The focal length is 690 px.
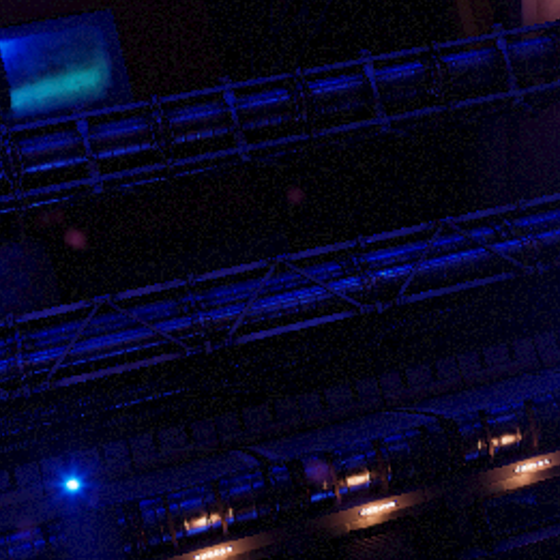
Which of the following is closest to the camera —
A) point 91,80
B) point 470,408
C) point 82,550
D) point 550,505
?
point 470,408

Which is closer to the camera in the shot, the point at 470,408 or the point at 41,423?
the point at 470,408

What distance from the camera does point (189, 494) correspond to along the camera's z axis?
767 inches

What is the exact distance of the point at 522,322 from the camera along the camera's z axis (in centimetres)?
2265

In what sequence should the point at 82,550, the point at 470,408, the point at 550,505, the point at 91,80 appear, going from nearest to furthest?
the point at 470,408 → the point at 82,550 → the point at 550,505 → the point at 91,80

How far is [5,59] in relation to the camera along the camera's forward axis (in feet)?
105

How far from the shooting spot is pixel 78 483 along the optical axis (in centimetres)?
1698

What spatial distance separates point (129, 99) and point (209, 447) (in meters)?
20.1

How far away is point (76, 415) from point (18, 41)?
2166 cm

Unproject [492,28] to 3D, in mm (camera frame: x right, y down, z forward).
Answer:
(7182, -8664, 26432)

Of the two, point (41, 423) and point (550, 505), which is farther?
point (550, 505)

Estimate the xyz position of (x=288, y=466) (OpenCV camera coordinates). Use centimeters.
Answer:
(16, 563, 2032)

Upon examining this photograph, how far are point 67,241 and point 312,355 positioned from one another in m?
15.5

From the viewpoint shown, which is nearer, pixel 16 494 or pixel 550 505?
pixel 16 494

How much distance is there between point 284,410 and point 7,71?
73.5 ft

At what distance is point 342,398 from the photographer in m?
20.7

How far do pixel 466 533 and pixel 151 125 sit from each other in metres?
16.3

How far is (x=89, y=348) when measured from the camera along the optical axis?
58.3 ft

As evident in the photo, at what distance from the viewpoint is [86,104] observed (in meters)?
32.8

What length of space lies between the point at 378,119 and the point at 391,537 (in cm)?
1379

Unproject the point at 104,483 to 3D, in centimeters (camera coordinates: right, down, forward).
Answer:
(-479, 553, 1763)

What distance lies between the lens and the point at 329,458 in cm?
2032

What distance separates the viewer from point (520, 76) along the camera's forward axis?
27.3 metres
